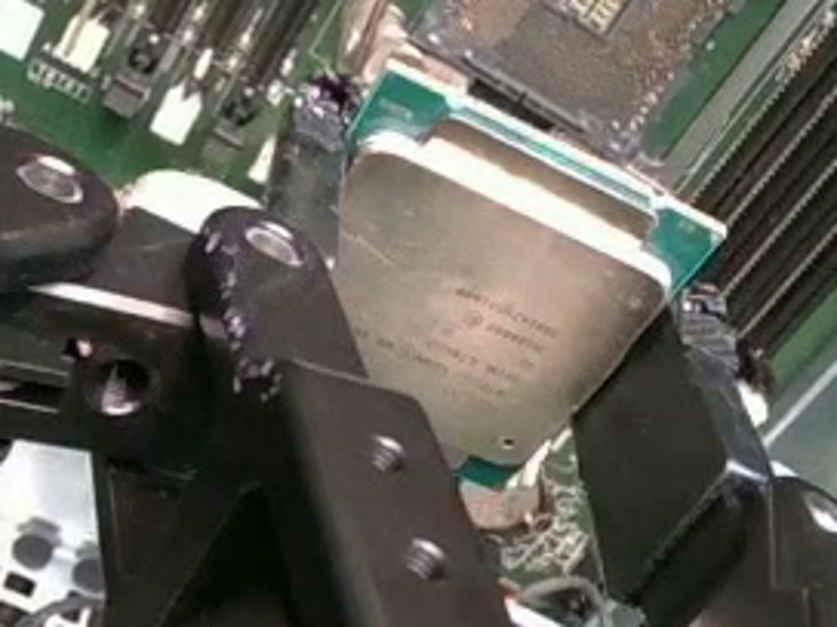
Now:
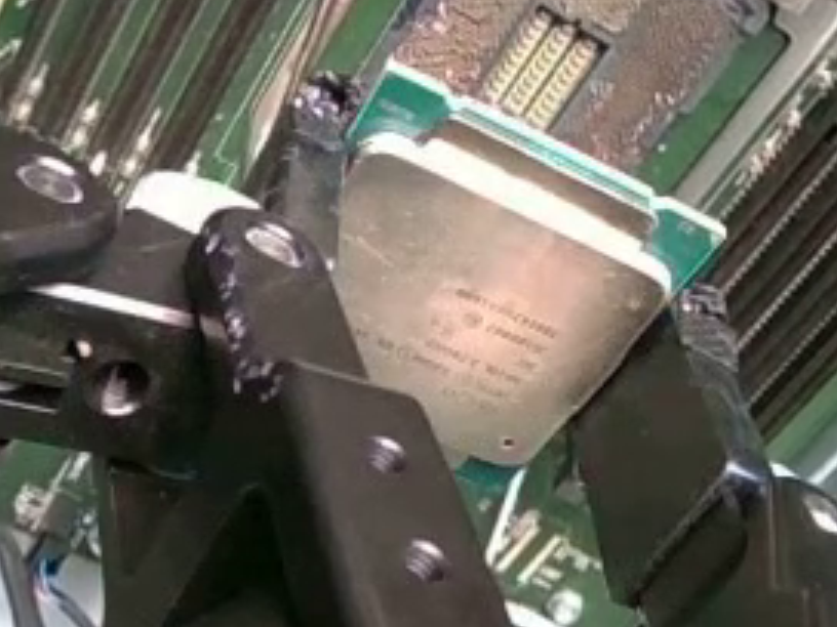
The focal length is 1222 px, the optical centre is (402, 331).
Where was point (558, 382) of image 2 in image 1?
moved
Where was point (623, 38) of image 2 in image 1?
out of view
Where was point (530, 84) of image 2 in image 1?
out of view
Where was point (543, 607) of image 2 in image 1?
hidden
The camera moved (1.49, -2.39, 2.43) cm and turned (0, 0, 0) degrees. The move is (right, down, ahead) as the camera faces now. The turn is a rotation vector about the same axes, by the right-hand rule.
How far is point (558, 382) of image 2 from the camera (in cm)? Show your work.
In image 1: it moved, so can't triangulate
Estimated depth ≈ 15.5 cm
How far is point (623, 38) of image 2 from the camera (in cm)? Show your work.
In image 1: out of view, so can't triangulate
Estimated depth ≈ 20.0 cm
